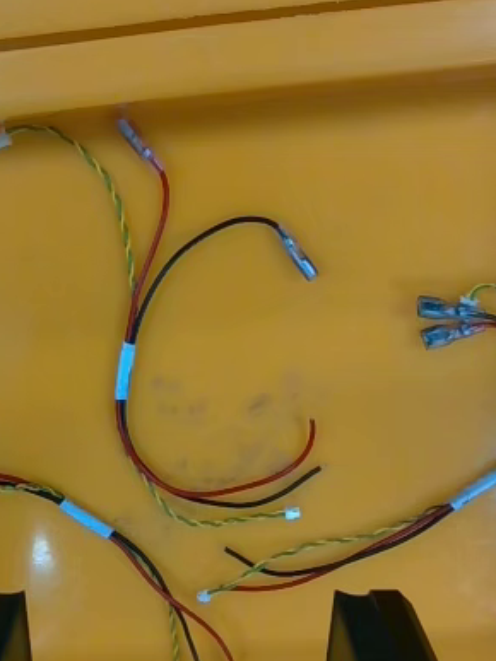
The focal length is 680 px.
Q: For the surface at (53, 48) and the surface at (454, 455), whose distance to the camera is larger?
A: the surface at (454, 455)
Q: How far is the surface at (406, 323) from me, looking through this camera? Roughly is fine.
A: 250 millimetres
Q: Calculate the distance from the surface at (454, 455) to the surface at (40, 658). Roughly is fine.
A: 196 millimetres
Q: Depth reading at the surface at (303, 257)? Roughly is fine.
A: 234 millimetres
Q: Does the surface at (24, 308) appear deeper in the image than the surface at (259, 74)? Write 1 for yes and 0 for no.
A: 1
